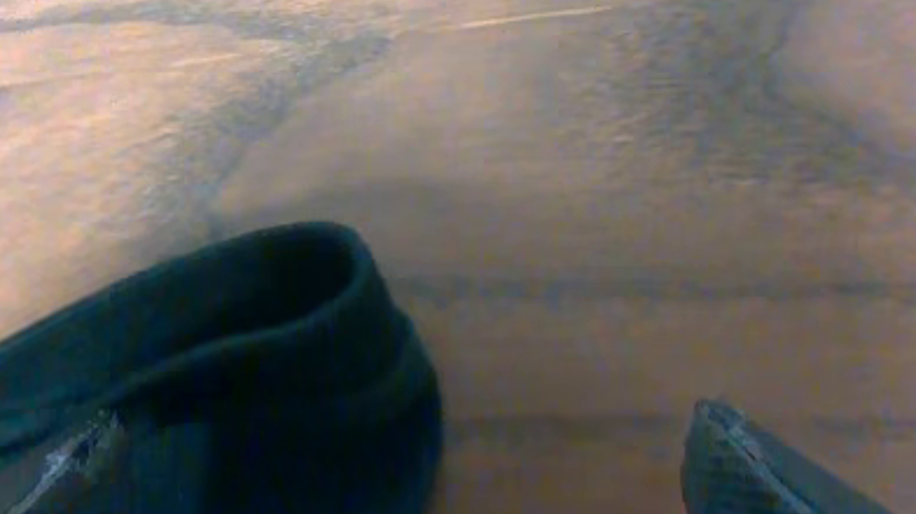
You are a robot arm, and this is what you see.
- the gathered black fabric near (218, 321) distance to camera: 0.119 m
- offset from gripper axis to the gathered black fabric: Left 0.029 m, up 0.003 m
